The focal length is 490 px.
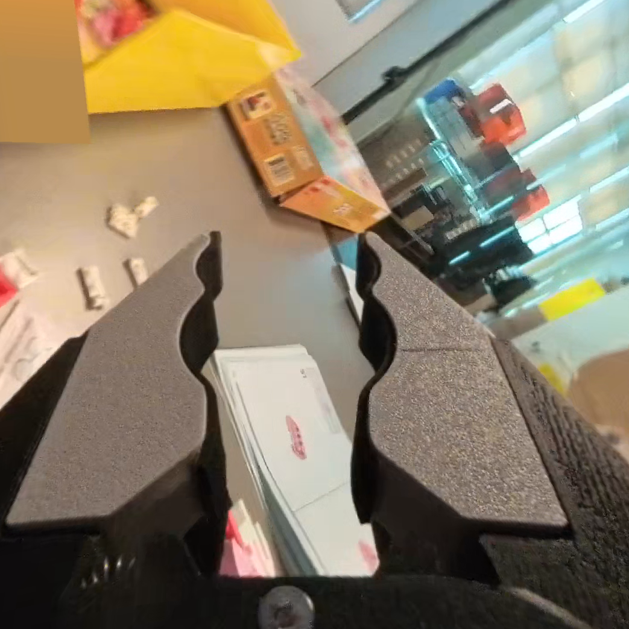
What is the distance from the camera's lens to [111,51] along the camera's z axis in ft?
0.76

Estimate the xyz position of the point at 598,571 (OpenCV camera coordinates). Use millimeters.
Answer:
(33, 30, 62)

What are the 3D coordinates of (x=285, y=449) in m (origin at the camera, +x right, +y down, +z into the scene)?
(-0.020, 0.083, 0.314)

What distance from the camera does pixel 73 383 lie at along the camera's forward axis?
0.08 m

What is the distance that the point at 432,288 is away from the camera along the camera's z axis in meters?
0.11

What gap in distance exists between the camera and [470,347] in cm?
9.4

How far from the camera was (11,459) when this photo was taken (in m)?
0.07

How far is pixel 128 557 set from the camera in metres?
0.07

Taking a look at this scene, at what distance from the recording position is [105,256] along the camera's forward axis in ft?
0.85

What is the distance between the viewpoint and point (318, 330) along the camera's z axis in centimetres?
45.2

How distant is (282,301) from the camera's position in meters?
0.42
